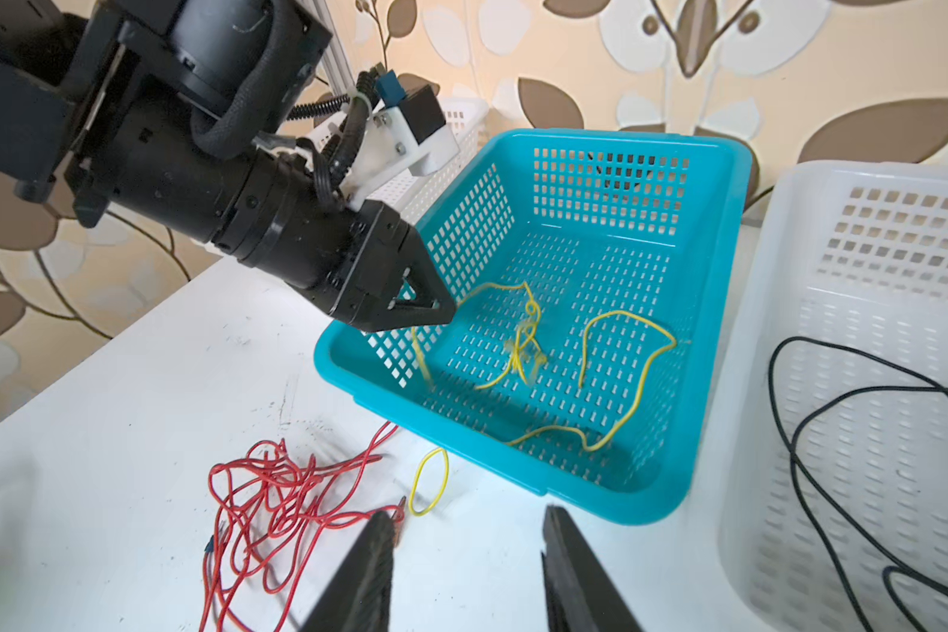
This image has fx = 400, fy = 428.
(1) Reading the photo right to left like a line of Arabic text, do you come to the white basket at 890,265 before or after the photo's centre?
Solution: Before.
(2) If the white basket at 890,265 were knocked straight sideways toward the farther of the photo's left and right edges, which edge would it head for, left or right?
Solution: Left.
